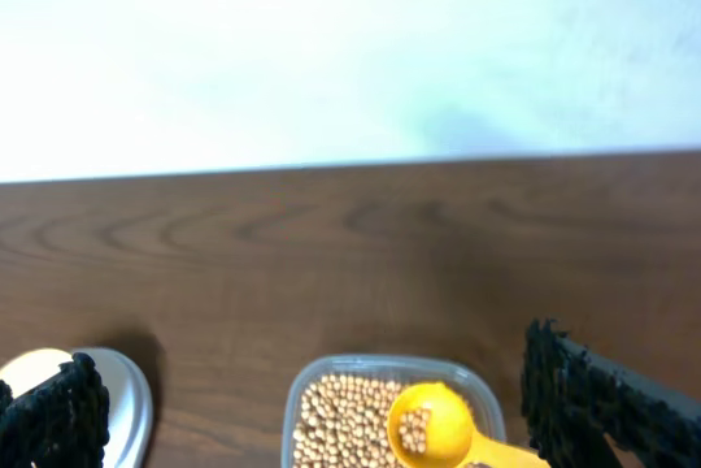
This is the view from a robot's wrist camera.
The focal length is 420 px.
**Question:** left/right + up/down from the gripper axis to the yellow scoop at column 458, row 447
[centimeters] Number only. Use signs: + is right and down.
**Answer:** [12.2, 21.0]

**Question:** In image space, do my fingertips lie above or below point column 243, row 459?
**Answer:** above

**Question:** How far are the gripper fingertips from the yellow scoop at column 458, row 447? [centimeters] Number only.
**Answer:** 28.5

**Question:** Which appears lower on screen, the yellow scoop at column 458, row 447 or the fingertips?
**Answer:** the yellow scoop at column 458, row 447

